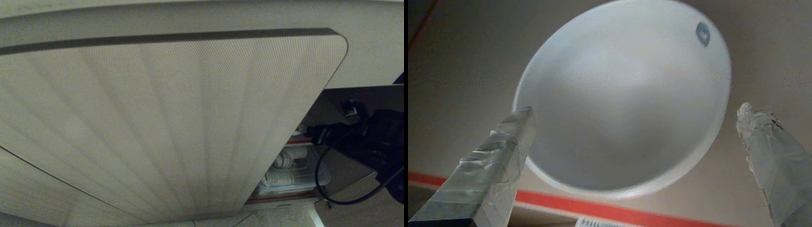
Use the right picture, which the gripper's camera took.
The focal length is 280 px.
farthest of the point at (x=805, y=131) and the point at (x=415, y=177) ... The point at (x=415, y=177).
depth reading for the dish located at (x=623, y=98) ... 18cm.
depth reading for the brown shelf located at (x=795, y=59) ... 18cm.
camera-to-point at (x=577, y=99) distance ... 18cm.
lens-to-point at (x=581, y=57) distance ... 19cm.
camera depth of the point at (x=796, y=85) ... 17cm.
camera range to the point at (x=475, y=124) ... 26cm.
